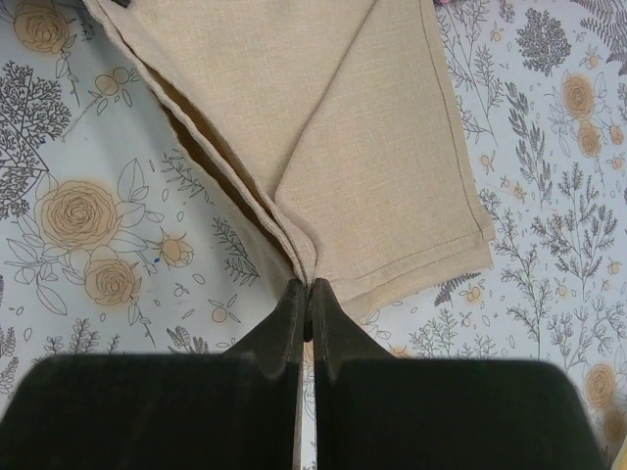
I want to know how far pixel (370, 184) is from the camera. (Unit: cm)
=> 27.0 cm
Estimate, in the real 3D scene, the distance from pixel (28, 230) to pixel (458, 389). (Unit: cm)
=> 24.3 cm
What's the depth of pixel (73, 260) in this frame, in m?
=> 0.213 m
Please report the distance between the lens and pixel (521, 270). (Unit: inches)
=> 12.4 in
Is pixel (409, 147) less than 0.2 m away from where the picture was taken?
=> No
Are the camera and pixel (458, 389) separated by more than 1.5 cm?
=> Yes
